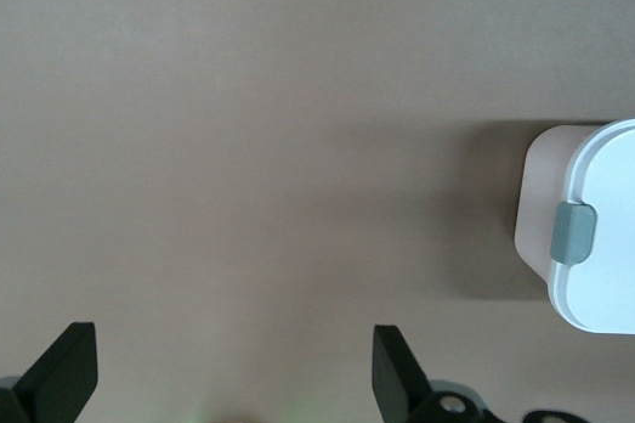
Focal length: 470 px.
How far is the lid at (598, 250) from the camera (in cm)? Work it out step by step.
Actual size ≈ 21.8 cm
Edges: (598, 130), (598, 331)
Apparent size = 331 − 130 = 201 px
Depth = focal length × actual size / apparent size = 470 × 21.8 / 201 = 51.0 cm
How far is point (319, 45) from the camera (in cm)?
58.9
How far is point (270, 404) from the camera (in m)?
0.701
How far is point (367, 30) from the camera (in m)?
0.585
